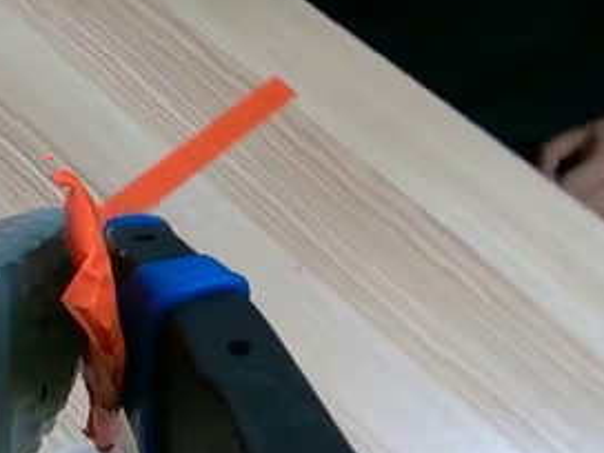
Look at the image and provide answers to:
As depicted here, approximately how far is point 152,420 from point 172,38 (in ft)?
1.54

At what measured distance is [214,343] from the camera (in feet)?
0.30

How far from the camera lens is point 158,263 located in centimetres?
10.6

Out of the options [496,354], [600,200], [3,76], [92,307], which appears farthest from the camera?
[600,200]

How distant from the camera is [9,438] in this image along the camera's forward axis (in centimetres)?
10.8

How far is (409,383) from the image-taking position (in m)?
0.46

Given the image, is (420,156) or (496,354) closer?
(496,354)

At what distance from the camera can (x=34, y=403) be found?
114 millimetres

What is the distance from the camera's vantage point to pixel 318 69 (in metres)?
0.56

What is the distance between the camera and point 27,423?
0.11 metres

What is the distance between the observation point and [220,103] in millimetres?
528

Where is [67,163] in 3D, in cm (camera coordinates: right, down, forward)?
(-13.4, -3.6, 48.7)

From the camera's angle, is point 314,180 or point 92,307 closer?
point 92,307

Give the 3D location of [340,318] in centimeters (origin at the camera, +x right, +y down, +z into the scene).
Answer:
(1.9, 4.9, 46.8)

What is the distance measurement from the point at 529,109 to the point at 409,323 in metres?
0.28

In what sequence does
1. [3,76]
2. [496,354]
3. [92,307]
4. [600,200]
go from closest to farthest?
[92,307], [496,354], [3,76], [600,200]

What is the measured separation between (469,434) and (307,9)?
291 mm

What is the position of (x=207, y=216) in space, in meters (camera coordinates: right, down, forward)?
(-0.053, -0.006, 0.485)

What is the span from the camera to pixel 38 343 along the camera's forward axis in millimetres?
113

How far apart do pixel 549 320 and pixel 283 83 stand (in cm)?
20.8

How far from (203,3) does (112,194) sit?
0.530 ft

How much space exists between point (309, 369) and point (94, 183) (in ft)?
0.52

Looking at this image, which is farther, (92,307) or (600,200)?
(600,200)
